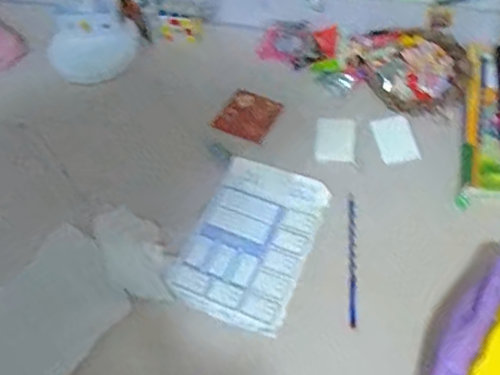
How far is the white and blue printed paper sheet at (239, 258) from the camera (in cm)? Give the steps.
Opposite edges: (277, 168), (216, 319)
True span ≈ 20.1 cm
Span in pixels = √((277 - 216)² + (319 - 168)²) = 163 px
Focal length ≈ 580 px
Distance = focal length · true span / span in pixels = 580 · 20.1 / 163 = 71.5 cm
